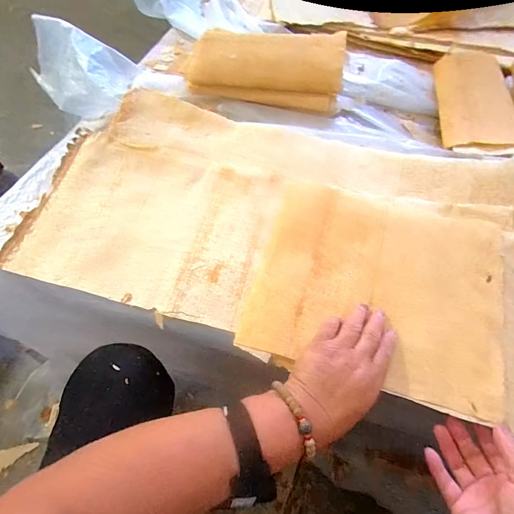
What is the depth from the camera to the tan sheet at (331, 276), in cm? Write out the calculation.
Edges: (242, 307), (503, 393)
Physical size parallel to the image plane: about 35.8 cm
Size in the image = sqrt((503 - 242)^2 + (393 - 307)^2) = 275 px
Focal length: about 330 px
Distance = focal length * physical size / size in the image = 330 * 35.8 / 275 = 43.0 cm
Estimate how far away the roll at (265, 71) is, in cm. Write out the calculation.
Edges: (184, 70), (343, 72)
Physical size parallel to the image plane: about 28.9 cm
Size in the image = sqrt((343 - 184)^2 + (72 - 70)^2) = 159 px
Distance = focal length * physical size / size in the image = 330 * 28.9 / 159 = 60.0 cm
